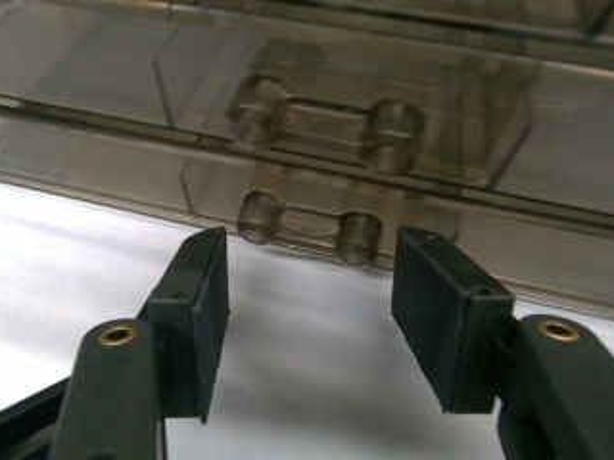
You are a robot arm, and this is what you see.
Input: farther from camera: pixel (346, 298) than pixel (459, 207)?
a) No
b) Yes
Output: b
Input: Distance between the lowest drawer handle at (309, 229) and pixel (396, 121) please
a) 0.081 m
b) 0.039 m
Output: b
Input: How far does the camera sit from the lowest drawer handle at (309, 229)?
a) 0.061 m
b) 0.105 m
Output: b
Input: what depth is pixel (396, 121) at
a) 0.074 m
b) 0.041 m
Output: a
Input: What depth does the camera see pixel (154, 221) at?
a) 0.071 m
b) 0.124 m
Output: b
